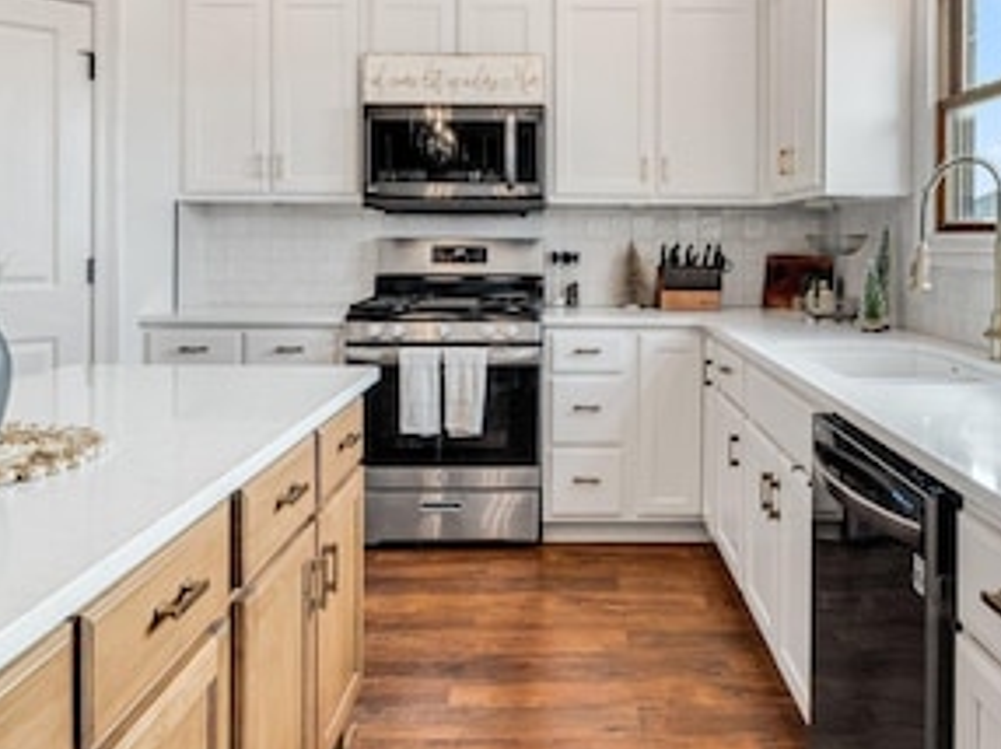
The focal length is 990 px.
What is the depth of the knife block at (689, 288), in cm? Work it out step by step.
Opposite edges: (655, 289), (723, 289)
True span ≈ 29.9 cm
Span in the image = 723 - 655 = 68 px
Distance from the camera = focal length × true span / span in the image = 990 × 29.9 / 68 = 435.3 cm
